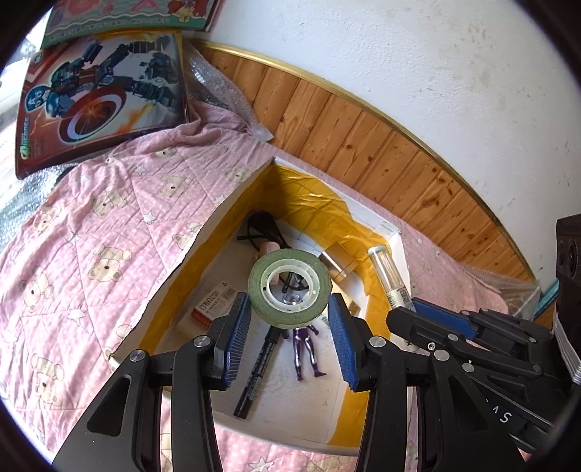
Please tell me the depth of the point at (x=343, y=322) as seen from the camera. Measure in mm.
roughly 91 mm

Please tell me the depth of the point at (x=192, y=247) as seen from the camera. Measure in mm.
roughly 169 mm

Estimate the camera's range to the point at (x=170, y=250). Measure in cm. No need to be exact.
roughly 28 cm

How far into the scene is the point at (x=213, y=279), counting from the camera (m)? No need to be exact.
roughly 0.27 m

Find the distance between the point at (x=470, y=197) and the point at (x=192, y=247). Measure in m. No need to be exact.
roughly 0.73 m

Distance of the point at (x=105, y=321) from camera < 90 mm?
nope

